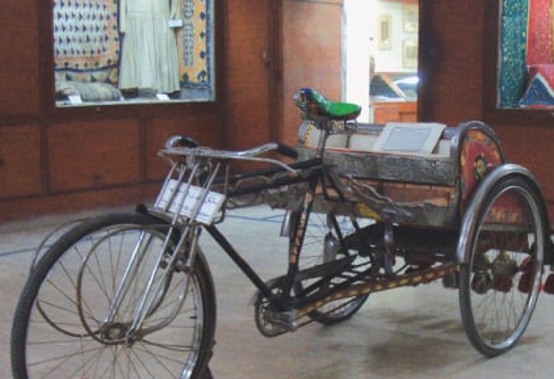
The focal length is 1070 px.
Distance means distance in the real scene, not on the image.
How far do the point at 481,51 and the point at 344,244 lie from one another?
342 cm

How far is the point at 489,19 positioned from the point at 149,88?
2.63 m

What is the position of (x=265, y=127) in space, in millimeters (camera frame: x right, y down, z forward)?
(-86, -479, 8334)

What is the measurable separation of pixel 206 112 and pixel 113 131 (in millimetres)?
979

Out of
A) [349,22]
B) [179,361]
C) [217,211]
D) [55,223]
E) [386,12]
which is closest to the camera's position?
[217,211]

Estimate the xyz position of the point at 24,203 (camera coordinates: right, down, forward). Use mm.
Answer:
(-1677, 97, 7119)

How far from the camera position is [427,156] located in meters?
3.89

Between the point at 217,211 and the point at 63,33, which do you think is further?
the point at 63,33

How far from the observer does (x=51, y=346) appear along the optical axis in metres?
4.11

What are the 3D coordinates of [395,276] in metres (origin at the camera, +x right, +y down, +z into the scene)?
(0.43, 0.31, 3.83)

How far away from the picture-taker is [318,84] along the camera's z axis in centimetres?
862

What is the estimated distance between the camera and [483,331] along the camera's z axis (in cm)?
421

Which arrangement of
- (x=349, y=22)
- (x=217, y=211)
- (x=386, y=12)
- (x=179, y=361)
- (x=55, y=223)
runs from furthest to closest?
1. (x=386, y=12)
2. (x=349, y=22)
3. (x=55, y=223)
4. (x=179, y=361)
5. (x=217, y=211)

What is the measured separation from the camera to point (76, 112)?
7.47m

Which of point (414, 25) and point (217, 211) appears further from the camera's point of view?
point (414, 25)

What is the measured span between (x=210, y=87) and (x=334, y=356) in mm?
4829

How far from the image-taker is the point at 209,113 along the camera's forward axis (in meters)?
8.49

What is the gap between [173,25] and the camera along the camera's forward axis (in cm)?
838

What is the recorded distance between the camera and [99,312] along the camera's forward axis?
15.5 ft

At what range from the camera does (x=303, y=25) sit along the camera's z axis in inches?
332

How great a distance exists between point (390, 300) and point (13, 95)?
3292 millimetres

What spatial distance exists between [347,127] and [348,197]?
426 millimetres

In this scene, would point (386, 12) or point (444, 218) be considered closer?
point (444, 218)
